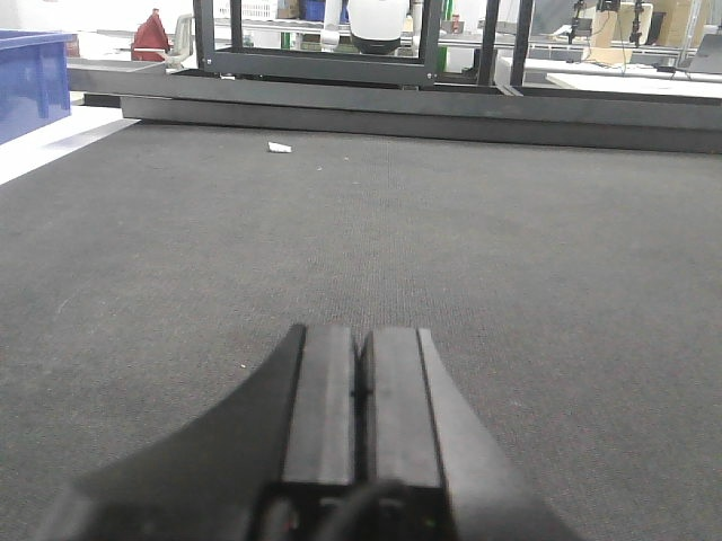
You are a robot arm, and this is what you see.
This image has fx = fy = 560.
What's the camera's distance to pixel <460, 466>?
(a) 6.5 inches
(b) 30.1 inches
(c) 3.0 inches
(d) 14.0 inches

c

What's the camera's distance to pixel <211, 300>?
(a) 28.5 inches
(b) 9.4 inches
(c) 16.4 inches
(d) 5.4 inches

c

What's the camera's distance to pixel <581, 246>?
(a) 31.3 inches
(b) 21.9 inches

b

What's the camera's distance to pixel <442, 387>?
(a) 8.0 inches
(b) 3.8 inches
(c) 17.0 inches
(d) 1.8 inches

b

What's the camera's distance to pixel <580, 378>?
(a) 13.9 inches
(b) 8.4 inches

a

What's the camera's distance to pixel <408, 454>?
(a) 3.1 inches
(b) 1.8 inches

a

